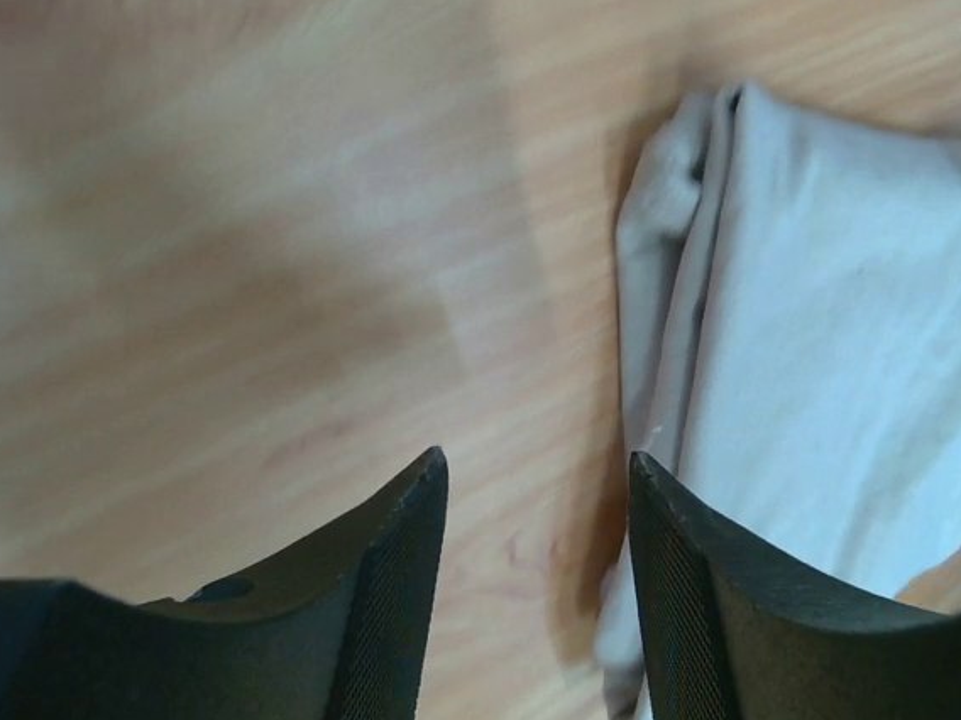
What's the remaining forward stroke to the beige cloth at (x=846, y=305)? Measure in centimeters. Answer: about 8.0 centimeters
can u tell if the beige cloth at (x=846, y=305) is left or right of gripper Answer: right
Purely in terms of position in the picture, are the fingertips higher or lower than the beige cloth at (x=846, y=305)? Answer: lower
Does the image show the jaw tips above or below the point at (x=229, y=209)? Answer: below
